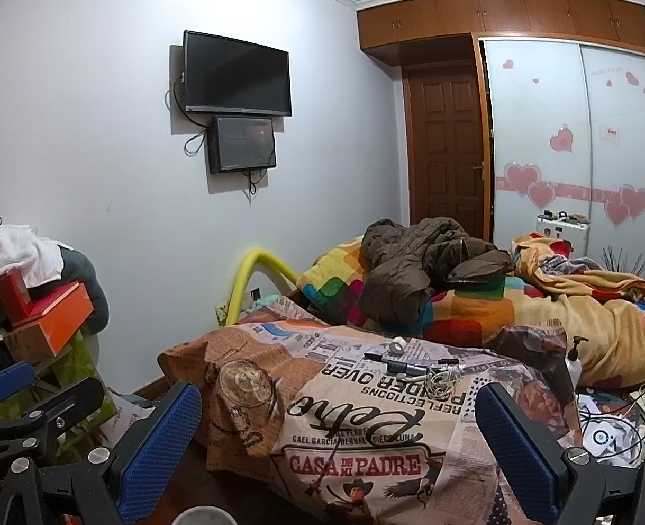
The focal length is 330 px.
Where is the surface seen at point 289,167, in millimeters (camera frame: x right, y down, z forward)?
(-209, -596, 1975)

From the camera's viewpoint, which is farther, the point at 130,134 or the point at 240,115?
the point at 240,115

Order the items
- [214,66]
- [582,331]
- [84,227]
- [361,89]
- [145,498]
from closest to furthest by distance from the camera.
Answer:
[145,498]
[582,331]
[84,227]
[214,66]
[361,89]

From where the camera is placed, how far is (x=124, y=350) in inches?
48.23

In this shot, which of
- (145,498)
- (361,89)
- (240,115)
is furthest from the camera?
(361,89)

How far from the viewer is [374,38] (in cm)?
235.9

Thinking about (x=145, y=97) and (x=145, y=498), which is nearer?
(x=145, y=498)

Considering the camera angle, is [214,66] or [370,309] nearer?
[370,309]

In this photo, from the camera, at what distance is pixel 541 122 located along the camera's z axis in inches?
71.30

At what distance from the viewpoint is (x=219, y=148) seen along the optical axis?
1.449 meters

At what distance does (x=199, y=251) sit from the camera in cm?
152.8

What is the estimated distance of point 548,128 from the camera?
1791mm

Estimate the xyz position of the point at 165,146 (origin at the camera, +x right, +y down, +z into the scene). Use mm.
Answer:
(-713, -543, 1307)

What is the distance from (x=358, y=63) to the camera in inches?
96.22

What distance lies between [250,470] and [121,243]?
1.059 metres

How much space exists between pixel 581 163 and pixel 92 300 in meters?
2.876

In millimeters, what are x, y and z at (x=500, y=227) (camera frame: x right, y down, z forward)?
(1342, -292, 2205)

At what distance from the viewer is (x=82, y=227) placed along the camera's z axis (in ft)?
3.421

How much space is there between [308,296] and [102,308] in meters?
0.798

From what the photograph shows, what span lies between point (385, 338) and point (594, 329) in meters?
0.598

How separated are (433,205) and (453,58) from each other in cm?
153.9

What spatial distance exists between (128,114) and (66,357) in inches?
40.19

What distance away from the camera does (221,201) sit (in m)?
1.605
